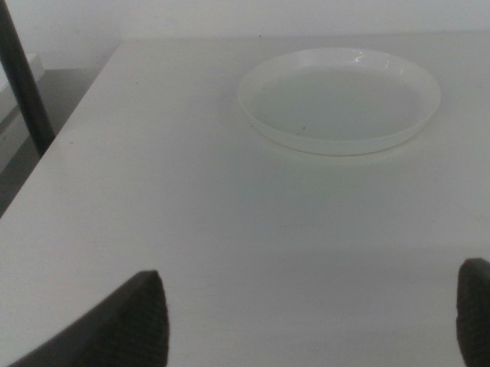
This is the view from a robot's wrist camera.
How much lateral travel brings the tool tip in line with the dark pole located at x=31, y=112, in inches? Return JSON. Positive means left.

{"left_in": 9.0}

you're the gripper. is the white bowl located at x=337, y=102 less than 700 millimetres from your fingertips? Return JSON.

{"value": true}

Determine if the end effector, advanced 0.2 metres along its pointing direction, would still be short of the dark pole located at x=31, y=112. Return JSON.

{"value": true}

